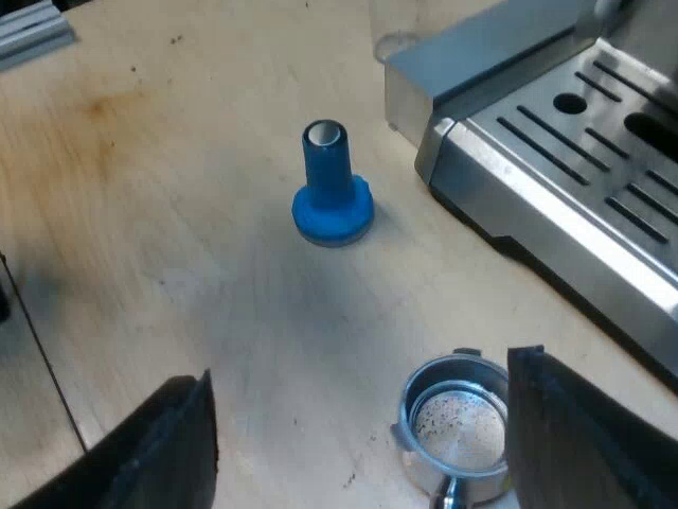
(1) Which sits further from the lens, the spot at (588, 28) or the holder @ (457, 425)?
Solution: The spot at (588, 28).
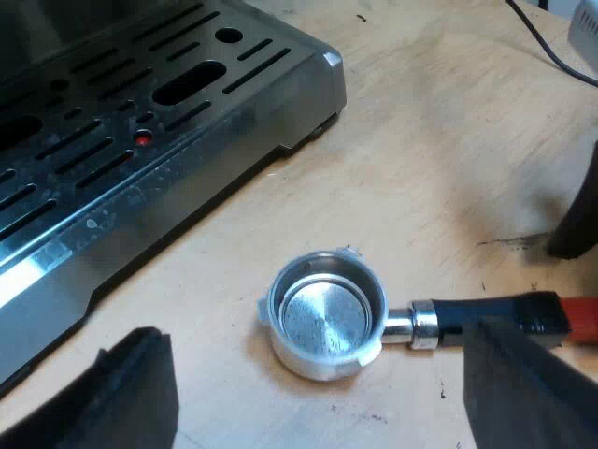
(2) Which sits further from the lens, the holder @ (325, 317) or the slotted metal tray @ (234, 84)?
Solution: The slotted metal tray.
